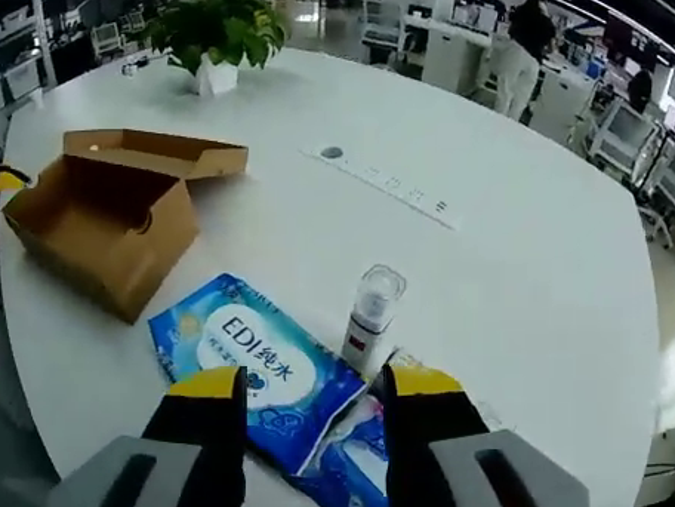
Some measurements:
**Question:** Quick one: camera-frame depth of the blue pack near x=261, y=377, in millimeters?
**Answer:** 233 millimeters

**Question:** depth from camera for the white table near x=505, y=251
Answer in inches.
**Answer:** 16.0 inches

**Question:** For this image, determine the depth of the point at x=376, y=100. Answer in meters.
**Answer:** 0.725 meters

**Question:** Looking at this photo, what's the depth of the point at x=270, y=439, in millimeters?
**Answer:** 196 millimeters

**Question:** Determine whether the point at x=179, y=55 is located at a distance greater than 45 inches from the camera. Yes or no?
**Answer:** No

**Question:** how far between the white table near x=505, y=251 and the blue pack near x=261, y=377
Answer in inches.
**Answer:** 14.3 inches

